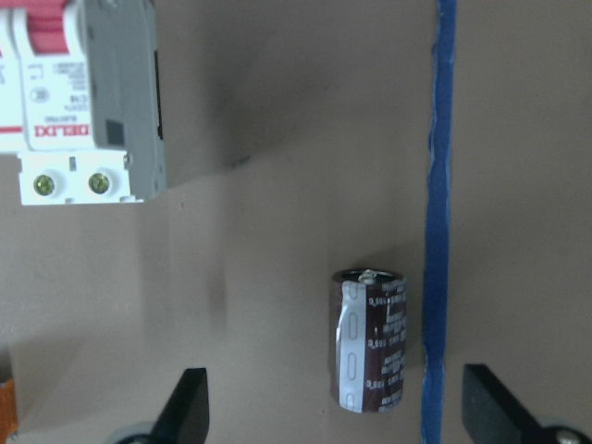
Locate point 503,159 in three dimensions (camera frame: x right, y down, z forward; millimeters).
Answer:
(88, -27, 184)

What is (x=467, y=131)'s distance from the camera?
0.598 ft

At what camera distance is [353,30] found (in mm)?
176

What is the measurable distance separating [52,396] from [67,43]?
0.156 m

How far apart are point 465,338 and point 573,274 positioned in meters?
0.056

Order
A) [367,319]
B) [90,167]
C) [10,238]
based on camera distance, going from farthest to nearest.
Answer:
1. [10,238]
2. [367,319]
3. [90,167]

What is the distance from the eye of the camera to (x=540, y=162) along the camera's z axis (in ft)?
0.607

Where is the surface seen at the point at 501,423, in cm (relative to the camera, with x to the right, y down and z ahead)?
(5.6, 5.6, 11.7)

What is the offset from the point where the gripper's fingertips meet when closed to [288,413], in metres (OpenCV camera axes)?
(-0.017, 0.029, 0.034)

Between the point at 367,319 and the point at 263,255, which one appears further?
the point at 263,255

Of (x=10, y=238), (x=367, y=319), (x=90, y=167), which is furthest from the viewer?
(x=10, y=238)

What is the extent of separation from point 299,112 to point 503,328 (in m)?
0.133

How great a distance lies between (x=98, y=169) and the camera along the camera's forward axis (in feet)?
0.444

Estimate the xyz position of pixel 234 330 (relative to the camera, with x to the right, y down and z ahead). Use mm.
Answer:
(-29, 48, 189)

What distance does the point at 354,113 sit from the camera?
0.589 feet

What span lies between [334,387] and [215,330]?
0.187 ft

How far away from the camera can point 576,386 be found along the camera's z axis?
0.198 m

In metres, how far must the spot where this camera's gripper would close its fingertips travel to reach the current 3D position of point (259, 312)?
0.045

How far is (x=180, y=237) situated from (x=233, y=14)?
0.094m

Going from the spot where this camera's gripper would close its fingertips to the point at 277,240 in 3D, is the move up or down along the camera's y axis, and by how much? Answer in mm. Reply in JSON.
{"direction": "up", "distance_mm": 50}

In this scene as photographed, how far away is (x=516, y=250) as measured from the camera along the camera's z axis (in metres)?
0.189

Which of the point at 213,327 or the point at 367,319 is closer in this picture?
the point at 367,319

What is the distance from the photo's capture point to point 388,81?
0.586 ft

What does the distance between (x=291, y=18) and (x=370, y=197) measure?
3.16 inches

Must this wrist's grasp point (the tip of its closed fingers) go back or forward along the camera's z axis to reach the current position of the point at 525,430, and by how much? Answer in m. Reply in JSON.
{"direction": "back", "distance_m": 0.050}

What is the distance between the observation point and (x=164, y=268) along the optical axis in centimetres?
18.5
